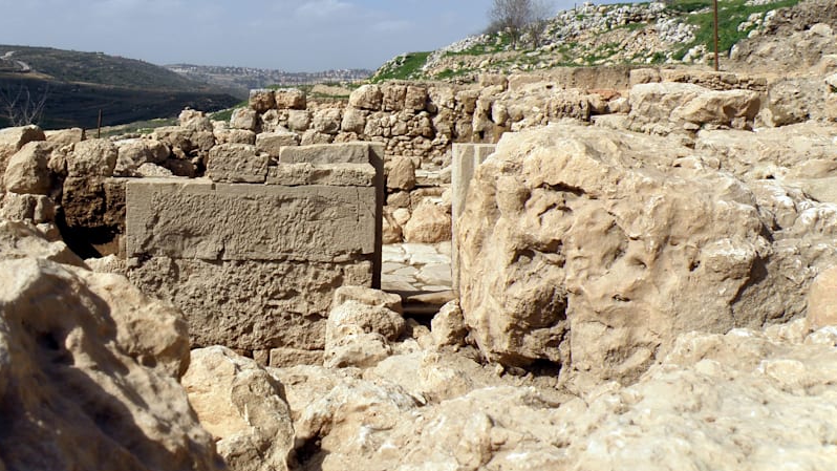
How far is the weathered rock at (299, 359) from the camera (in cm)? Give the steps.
Edge pixels: (269, 357), (323, 357)
Actual span ≈ 37.0 cm
Span in pixels = 323 − 269 = 54 px
Focal length ≈ 800 px
Depth = focal length × actual span / span in pixels = 800 × 37.0 / 54 = 548.1 cm
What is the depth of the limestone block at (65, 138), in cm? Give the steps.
Edge pixels: (45, 139), (85, 135)
Actual span ≈ 34.6 cm
Span in pixels = √((85 − 45)² + (139 − 135)²) = 40 px
Depth = focal length × actual span / span in pixels = 800 × 34.6 / 40 = 692.0 cm
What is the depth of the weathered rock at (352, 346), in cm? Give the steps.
Edge pixels: (324, 348), (392, 349)
Actual span ≈ 35.4 cm
Span in pixels = √((392 − 324)² + (349 − 348)²) = 68 px
Depth = focal length × actual span / span in pixels = 800 × 35.4 / 68 = 416.5 cm
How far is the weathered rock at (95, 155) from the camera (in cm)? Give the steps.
Edge pixels: (67, 157), (117, 157)
Actual span ≈ 37.6 cm
Span in pixels = 117 − 67 = 50 px
Depth = focal length × actual span / span in pixels = 800 × 37.6 / 50 = 601.6 cm
